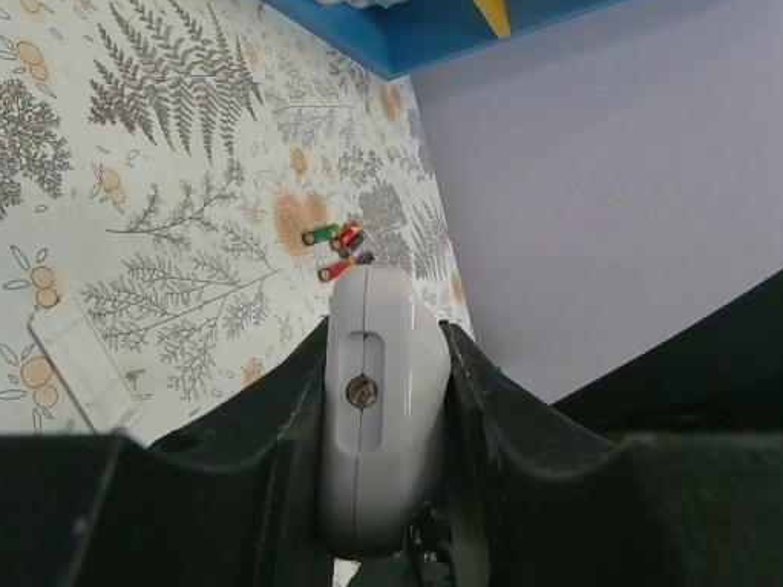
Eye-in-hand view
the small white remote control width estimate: 20 millimetres
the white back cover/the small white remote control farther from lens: the white back cover
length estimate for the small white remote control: 46 millimetres
